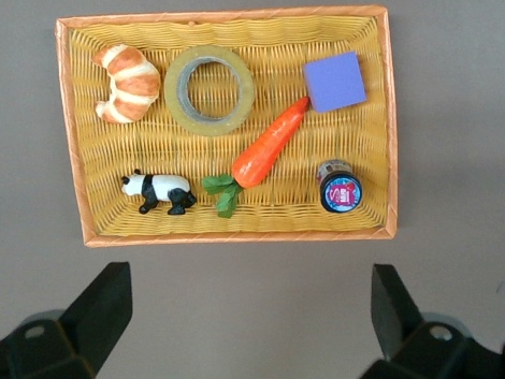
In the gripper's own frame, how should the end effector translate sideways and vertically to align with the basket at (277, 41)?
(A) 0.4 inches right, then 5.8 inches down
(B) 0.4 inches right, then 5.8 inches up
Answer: (B)
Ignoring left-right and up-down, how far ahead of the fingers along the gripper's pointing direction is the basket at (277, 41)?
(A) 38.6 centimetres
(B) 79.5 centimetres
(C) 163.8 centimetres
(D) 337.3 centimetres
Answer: (A)
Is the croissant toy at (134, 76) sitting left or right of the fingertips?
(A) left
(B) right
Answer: (A)
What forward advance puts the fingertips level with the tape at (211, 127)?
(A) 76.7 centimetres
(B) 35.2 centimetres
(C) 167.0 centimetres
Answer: (B)
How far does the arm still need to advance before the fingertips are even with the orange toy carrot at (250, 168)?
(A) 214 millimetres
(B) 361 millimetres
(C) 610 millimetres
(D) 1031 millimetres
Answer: (B)
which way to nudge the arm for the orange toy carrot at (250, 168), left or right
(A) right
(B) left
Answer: (B)
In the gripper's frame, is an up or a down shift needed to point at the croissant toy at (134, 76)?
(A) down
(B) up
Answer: (B)
